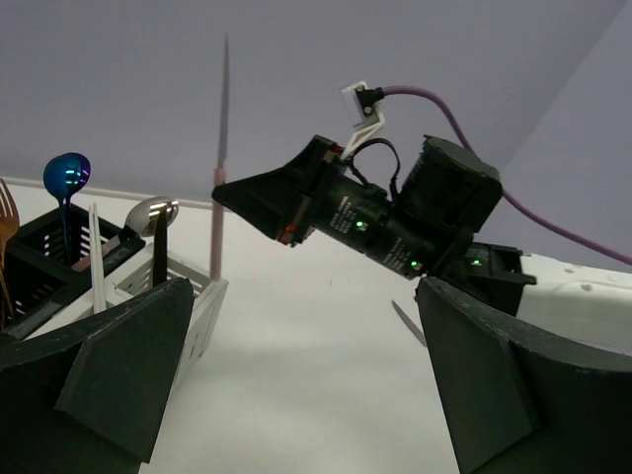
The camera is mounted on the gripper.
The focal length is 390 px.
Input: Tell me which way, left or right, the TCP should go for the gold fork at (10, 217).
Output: Left
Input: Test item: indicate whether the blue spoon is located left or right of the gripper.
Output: Left
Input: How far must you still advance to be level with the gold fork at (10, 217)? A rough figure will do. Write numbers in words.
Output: Eighteen centimetres
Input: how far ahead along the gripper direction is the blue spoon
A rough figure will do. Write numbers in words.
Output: Twenty-six centimetres
